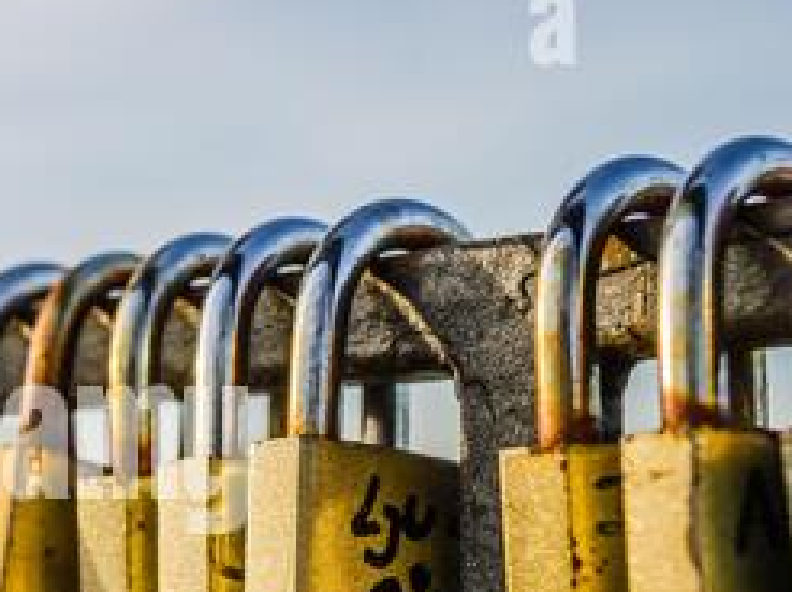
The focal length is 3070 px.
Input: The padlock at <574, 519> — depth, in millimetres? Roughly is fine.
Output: 330 mm
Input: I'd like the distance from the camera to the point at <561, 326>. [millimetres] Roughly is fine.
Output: 345 mm
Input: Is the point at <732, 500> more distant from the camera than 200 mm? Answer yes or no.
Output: Yes
